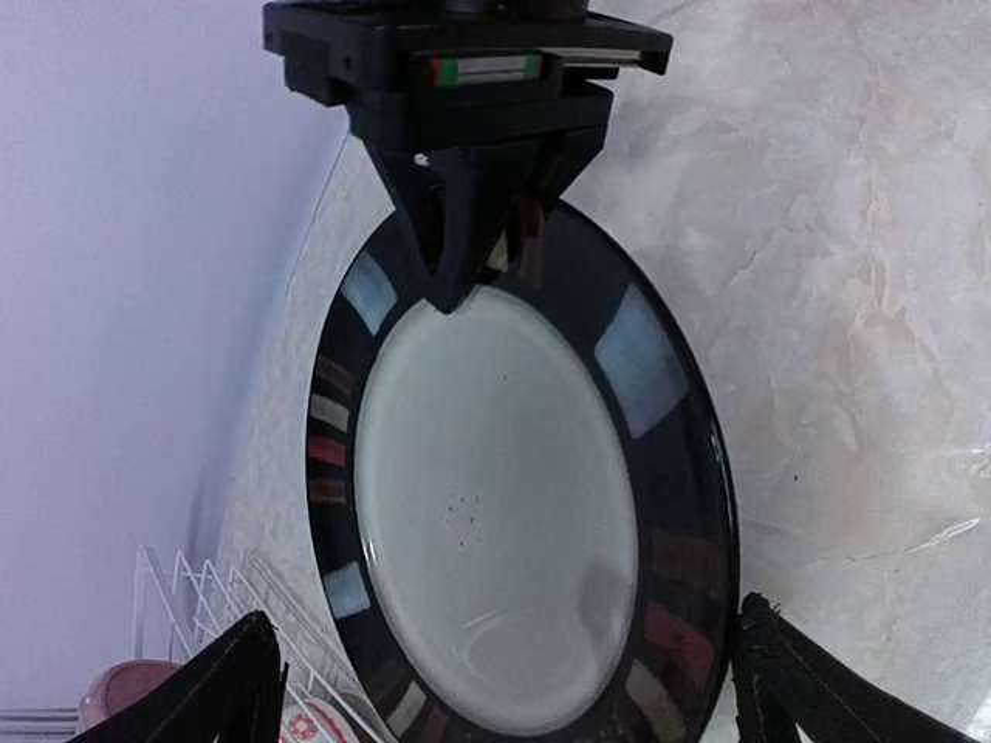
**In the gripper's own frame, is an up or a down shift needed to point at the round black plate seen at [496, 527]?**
It's down.

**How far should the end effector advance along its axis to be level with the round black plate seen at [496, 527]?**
The round black plate seen at [496, 527]: 7.8 centimetres.

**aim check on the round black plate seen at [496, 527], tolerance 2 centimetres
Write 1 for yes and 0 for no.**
0

